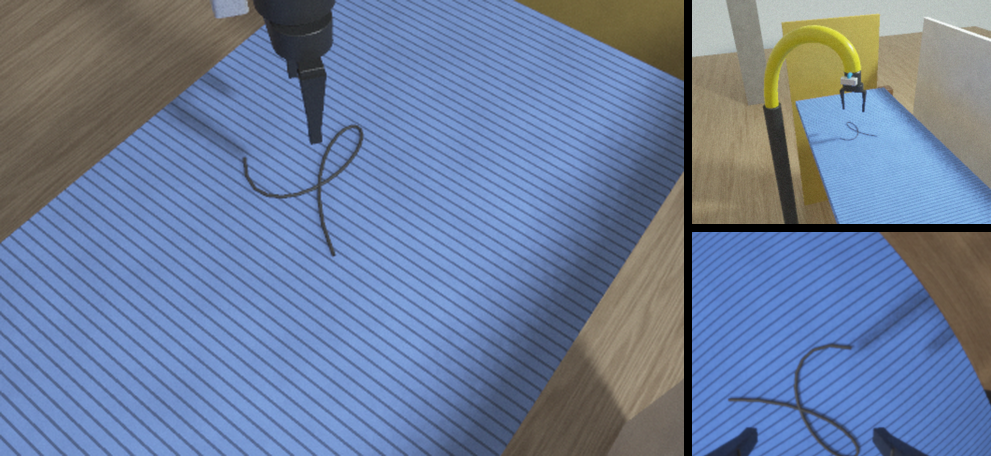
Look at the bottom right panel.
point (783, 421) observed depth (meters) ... 0.235
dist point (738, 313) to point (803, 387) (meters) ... 0.115
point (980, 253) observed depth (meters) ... 1.311
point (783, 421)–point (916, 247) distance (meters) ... 1.347
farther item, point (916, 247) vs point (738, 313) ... point (916, 247)
